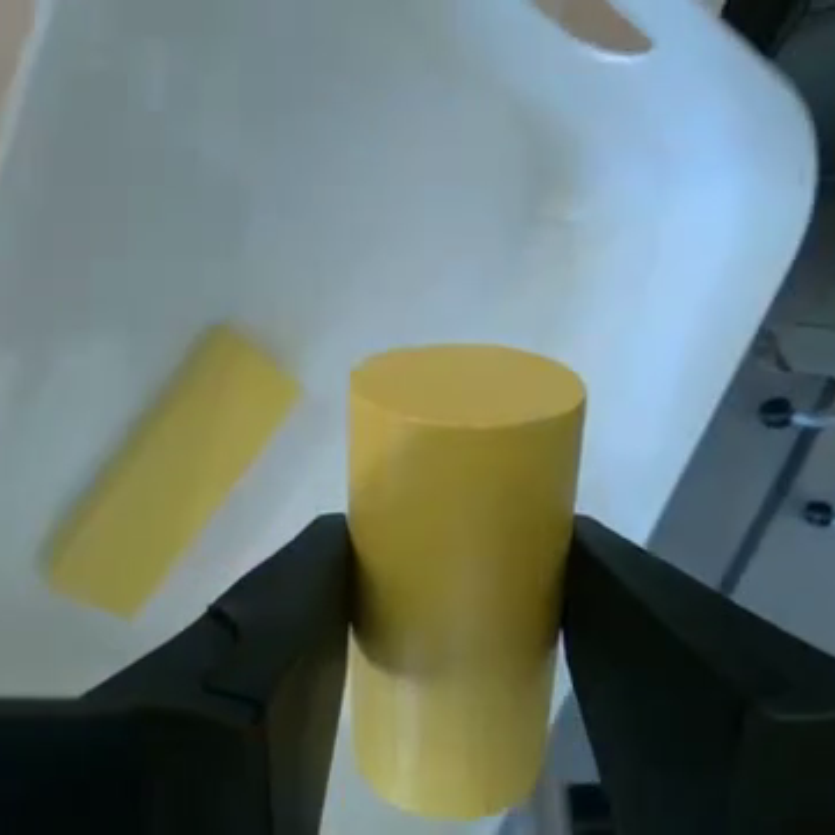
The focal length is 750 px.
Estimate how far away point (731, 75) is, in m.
0.13
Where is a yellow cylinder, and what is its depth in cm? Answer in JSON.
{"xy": [458, 557], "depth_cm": 8.8}
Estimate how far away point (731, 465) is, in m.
1.39
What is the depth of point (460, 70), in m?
0.19
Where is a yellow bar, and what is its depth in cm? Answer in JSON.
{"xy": [168, 497], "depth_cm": 20.1}
